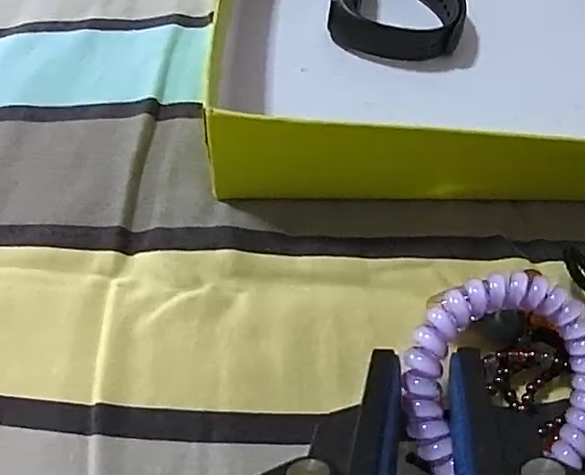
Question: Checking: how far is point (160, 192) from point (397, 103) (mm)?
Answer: Straight line: 85 mm.

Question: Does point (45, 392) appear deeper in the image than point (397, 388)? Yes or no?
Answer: yes

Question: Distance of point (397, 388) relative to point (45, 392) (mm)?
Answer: Just about 90 mm.

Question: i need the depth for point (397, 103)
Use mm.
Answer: Close to 184 mm.

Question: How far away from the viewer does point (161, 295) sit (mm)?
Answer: Somewhere near 146 mm.

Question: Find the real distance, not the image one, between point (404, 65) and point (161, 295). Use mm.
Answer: I'd say 120 mm.

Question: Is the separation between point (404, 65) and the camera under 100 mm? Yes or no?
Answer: no

